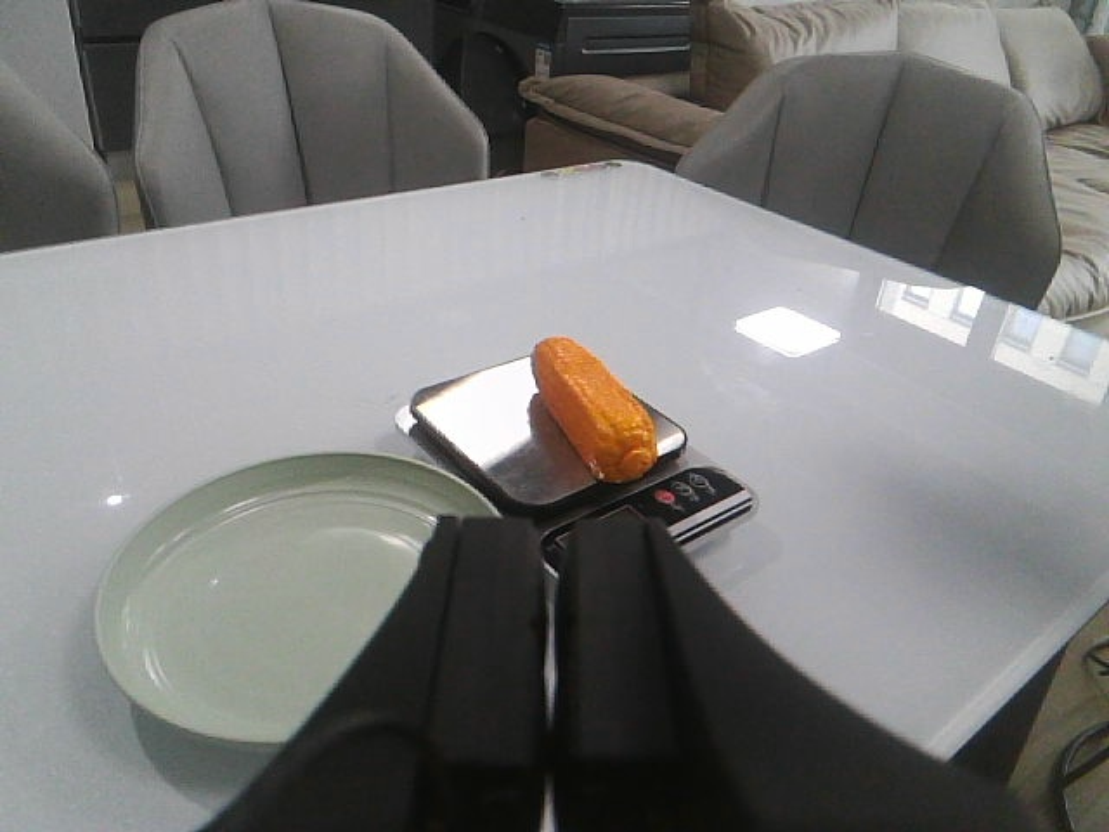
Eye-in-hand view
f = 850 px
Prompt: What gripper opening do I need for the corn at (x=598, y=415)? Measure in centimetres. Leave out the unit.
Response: 4

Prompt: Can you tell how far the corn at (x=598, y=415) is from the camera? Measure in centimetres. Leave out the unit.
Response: 48

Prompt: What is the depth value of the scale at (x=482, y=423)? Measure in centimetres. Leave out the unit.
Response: 53

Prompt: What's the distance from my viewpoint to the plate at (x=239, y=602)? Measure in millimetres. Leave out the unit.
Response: 428

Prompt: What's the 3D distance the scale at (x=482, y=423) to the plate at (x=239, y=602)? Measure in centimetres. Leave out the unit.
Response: 17

